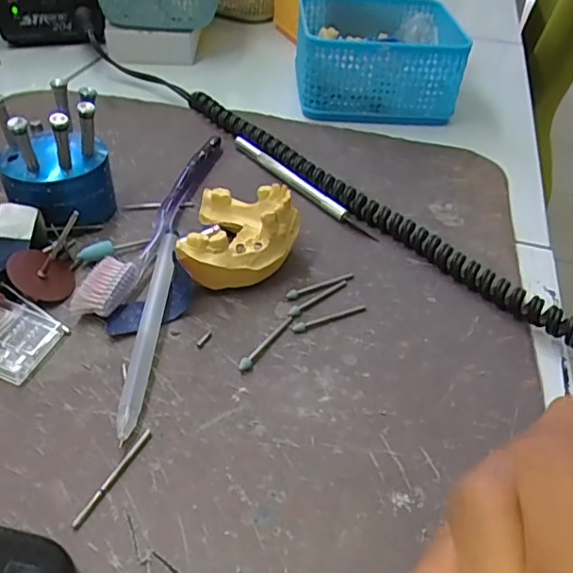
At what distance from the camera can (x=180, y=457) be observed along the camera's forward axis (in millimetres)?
222

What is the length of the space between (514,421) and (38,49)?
529mm

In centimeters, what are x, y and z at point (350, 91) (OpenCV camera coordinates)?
(5.0, -15.3, 44.7)

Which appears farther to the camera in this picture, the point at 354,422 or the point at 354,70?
the point at 354,70

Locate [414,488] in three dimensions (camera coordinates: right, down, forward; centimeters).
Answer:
(4.9, 7.8, 21.8)

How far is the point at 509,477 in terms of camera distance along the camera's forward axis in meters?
0.120

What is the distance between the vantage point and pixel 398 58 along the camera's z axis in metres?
0.425

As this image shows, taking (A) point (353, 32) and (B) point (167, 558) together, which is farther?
(A) point (353, 32)

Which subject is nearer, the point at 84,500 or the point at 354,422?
the point at 84,500

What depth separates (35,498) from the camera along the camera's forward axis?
20.6 cm

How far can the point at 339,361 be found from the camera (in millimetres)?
265

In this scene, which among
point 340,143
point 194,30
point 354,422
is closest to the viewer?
point 354,422

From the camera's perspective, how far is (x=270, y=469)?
22.0cm

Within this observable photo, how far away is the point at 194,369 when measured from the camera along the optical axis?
0.254 meters

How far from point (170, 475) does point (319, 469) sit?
0.189 feet

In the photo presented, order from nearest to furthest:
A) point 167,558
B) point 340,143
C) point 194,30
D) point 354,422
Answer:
1. point 167,558
2. point 354,422
3. point 340,143
4. point 194,30

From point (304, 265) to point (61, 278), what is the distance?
0.128m

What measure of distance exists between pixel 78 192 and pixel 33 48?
0.313 metres

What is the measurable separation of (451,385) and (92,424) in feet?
0.513

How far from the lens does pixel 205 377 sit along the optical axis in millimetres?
252

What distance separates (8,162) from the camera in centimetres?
30.6

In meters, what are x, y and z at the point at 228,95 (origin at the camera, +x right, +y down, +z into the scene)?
(-0.057, -0.186, 0.554)

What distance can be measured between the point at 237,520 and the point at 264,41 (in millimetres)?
516
